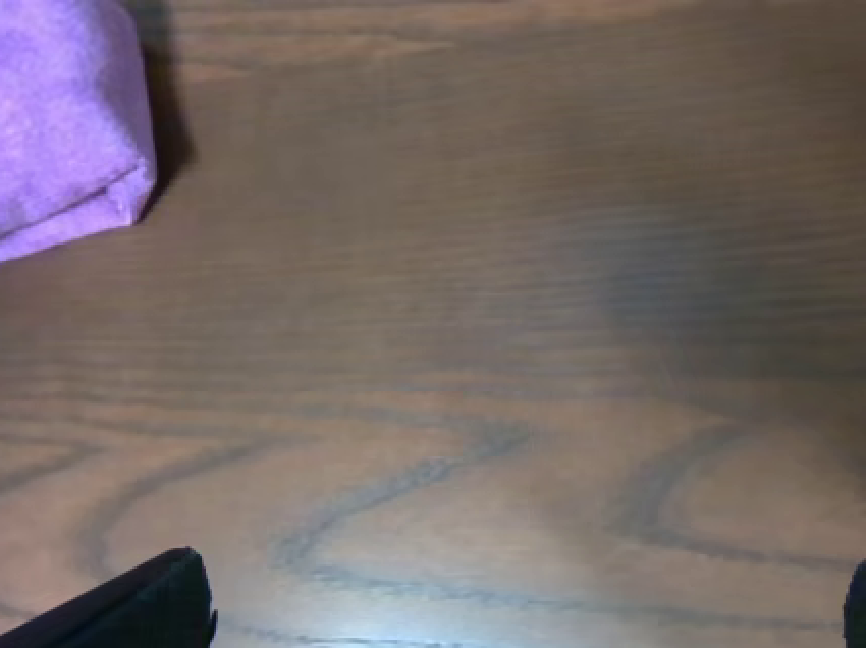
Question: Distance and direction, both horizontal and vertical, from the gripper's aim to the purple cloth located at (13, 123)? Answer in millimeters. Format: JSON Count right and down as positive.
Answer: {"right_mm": -226, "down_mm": -48}

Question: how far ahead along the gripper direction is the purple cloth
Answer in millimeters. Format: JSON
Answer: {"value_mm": 233}

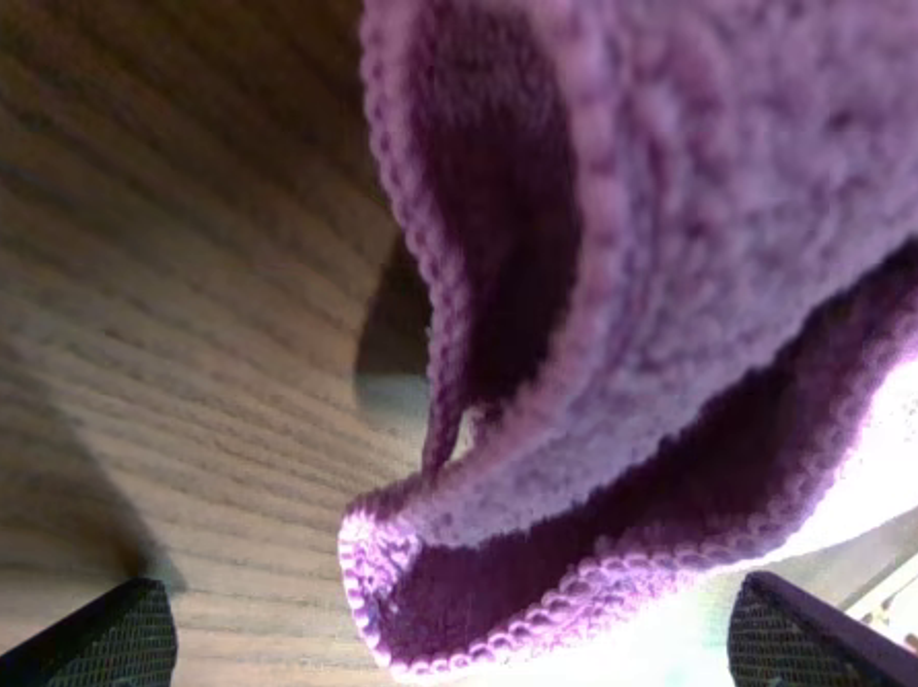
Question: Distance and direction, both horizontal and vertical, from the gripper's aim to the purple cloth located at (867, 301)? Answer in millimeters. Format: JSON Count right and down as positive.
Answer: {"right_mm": 43, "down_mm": -50}

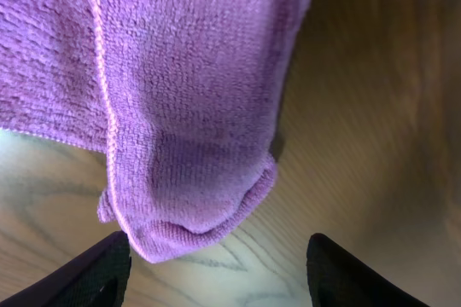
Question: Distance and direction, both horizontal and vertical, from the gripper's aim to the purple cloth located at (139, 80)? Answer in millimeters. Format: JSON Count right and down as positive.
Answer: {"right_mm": -35, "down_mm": -48}

